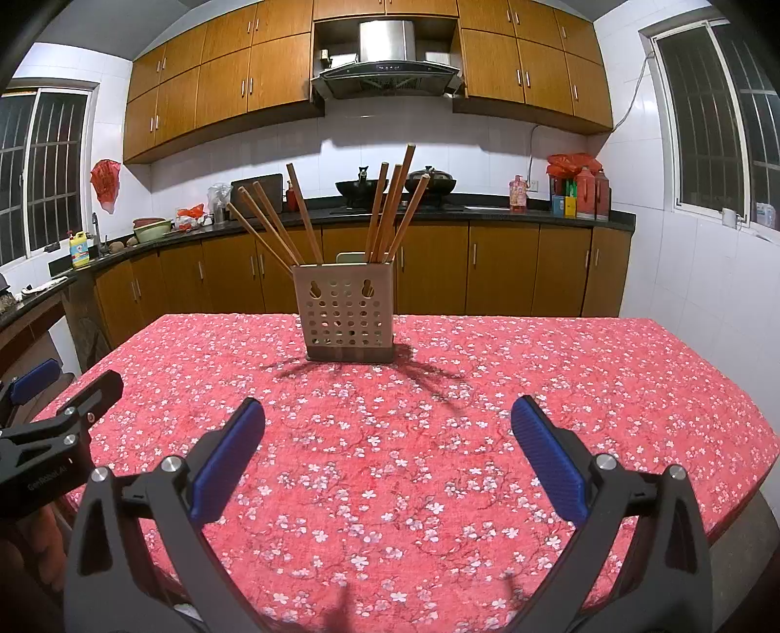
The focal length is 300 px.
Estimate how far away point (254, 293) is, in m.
1.589
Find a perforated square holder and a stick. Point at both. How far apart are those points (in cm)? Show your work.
Perforated square holder: pixel (345, 302), depth: about 38.8 cm
Stick: pixel (291, 170), depth: about 29.4 cm
Difference across the image: about 15.4 cm
Depth difference = 38.8 - 29.4 = 9.4 cm
Distance = sqrt(difference across the image^2 + depth difference^2) = sqrt(15.4^2 + 9.4^2) = 18.0 cm
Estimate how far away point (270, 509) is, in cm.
19.9
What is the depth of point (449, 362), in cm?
41.9
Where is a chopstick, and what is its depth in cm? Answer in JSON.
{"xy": [410, 210], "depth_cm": 31.6}
